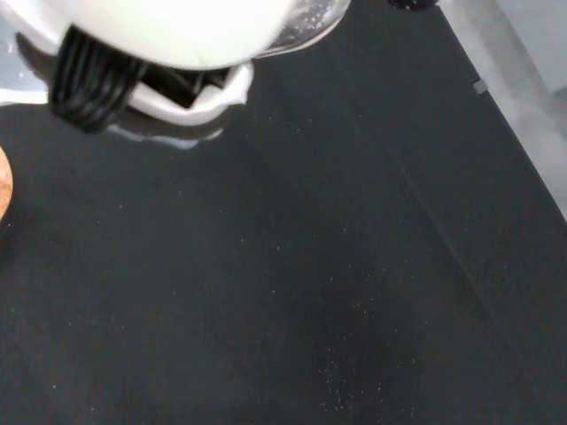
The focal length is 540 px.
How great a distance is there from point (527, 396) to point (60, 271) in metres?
0.466

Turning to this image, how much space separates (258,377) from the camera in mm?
360

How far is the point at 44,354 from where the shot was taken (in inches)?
11.22

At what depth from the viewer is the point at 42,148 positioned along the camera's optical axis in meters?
0.326

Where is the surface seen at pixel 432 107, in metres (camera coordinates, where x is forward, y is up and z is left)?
(0.651, 0.127, -0.176)

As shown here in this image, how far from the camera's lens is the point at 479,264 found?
1.915 feet

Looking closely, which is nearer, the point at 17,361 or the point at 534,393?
the point at 17,361

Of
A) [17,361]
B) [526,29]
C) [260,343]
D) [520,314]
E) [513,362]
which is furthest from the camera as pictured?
[526,29]

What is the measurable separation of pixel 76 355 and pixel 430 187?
405 mm

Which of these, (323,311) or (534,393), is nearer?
(323,311)

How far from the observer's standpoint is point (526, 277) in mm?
637

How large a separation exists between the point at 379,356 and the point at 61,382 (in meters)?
0.247

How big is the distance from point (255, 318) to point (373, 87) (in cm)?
31.8

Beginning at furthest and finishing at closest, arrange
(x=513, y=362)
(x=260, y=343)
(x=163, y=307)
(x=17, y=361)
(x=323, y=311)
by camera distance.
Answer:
(x=513, y=362) → (x=323, y=311) → (x=260, y=343) → (x=163, y=307) → (x=17, y=361)

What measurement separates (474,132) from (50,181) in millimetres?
538

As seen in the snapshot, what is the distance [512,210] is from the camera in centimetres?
67.8

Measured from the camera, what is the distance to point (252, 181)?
42.3 centimetres

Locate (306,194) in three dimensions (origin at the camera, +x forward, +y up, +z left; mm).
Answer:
(456, 16, -17)

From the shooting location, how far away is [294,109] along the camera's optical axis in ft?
1.604

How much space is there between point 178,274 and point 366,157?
251mm

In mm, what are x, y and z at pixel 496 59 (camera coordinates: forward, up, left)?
(924, 260, -356)

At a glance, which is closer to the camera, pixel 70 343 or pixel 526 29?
pixel 70 343

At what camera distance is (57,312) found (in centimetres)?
29.6
